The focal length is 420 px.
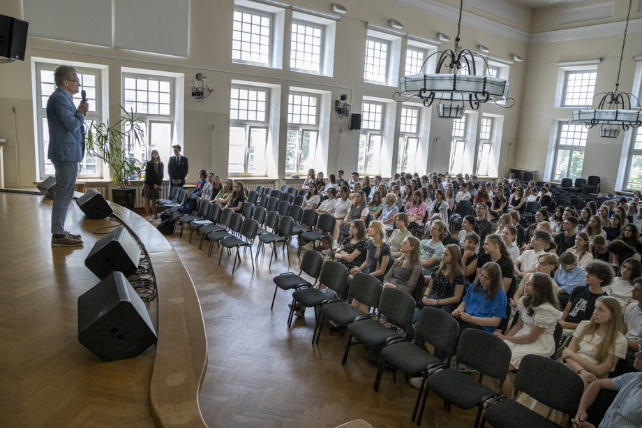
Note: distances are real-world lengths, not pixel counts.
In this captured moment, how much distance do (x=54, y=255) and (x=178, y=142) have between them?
7.61m

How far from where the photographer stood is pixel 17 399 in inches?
80.2

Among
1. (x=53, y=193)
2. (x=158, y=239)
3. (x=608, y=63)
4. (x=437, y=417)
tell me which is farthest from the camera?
(x=608, y=63)

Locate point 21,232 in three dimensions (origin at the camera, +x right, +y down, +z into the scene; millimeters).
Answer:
(-3278, 199, 4559)

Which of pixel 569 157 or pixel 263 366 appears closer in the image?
pixel 263 366

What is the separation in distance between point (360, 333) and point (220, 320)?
5.74 feet

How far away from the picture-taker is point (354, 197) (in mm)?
8750

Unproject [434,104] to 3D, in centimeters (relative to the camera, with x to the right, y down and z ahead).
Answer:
(428, -414, 1571)

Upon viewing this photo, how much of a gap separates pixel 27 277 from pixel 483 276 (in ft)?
12.9

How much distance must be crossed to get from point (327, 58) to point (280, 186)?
426cm

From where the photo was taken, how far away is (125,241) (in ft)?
11.8

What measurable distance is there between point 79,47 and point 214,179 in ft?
13.7

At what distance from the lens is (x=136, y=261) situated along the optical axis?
3.74 metres

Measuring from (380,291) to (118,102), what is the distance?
856cm

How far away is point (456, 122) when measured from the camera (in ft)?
56.4

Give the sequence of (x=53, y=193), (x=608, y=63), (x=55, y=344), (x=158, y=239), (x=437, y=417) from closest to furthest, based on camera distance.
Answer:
(x=55, y=344), (x=437, y=417), (x=158, y=239), (x=53, y=193), (x=608, y=63)

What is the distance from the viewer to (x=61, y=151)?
12.5ft

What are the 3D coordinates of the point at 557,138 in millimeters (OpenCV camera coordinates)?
(9800, -3127, 17250)

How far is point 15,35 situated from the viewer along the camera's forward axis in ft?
15.1

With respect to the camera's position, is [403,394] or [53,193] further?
[53,193]

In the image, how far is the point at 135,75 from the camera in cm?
1041

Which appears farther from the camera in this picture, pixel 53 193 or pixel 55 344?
pixel 53 193

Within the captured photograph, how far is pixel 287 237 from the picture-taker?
23.8 ft
